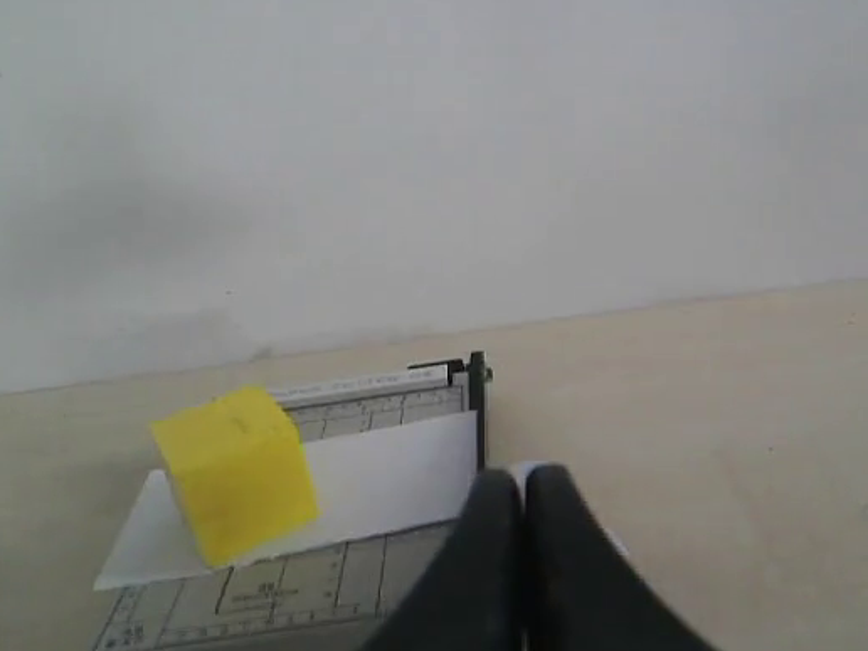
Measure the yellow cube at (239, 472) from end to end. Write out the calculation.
Actual span ≈ 8.0 cm
Opposite edges: (213, 403), (265, 541)
Span in the image = √((265 − 213)² + (541 − 403)²) = 147 px
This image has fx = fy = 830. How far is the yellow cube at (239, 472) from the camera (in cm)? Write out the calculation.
Distance = focal length × actual span ÷ span in the image = 830 × 8.0 ÷ 147 = 45.2 cm
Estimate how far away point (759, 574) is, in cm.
42.2
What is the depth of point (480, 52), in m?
0.62
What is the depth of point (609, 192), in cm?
67.1
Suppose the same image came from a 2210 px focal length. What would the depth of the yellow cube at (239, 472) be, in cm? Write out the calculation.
Distance = focal length × actual span ÷ span in the image = 2210 × 8.0 ÷ 147 = 120.3 cm
